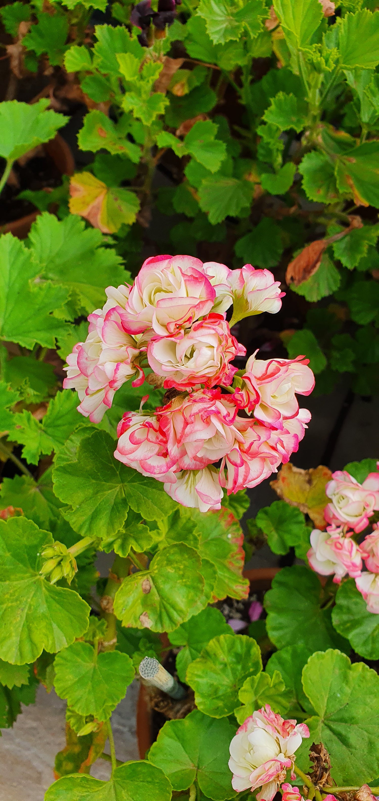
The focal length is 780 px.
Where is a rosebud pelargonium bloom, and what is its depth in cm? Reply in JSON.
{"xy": [196, 355], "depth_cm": 27.3}
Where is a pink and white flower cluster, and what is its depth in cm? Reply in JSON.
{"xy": [195, 378], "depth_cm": 27.7}
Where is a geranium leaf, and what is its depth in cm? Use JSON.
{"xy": [102, 487], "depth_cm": 33.8}
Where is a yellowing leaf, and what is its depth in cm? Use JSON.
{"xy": [102, 203], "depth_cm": 53.3}
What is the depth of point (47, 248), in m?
0.493
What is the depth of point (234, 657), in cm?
39.2
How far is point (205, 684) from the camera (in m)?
0.382
